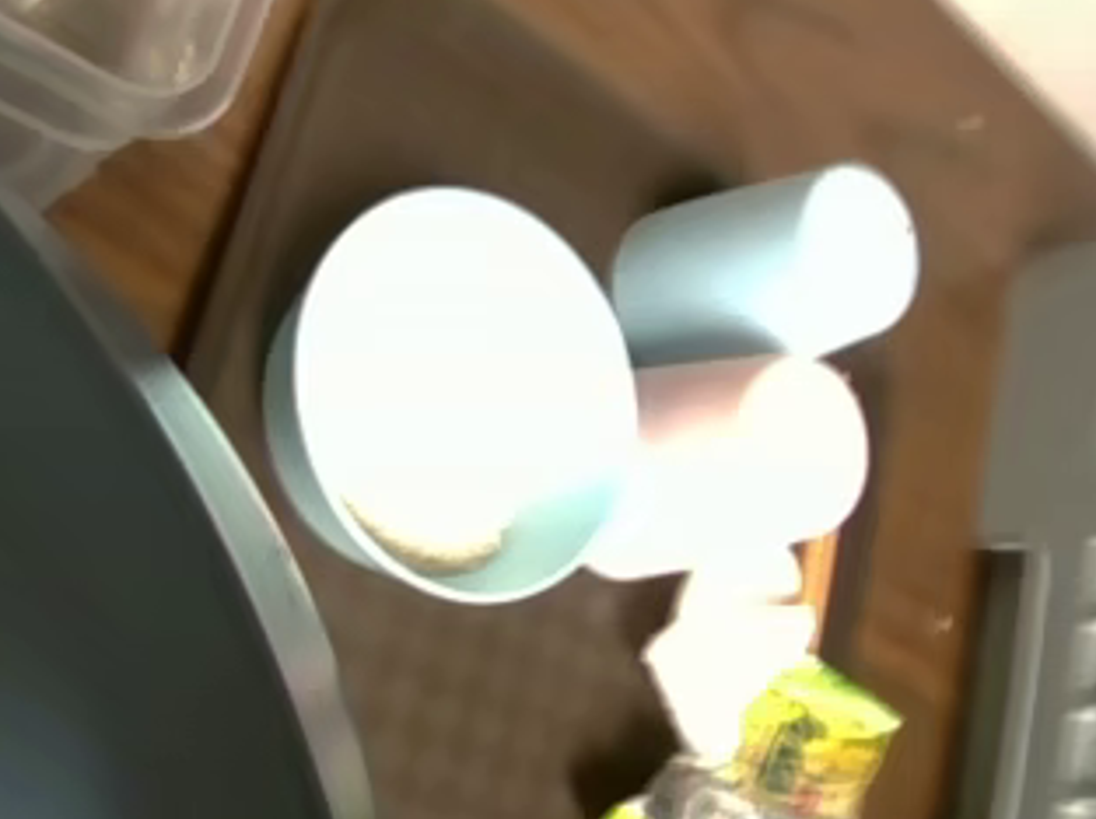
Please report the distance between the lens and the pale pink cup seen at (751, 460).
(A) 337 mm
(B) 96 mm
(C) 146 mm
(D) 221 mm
A
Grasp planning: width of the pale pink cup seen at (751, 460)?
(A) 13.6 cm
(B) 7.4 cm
B
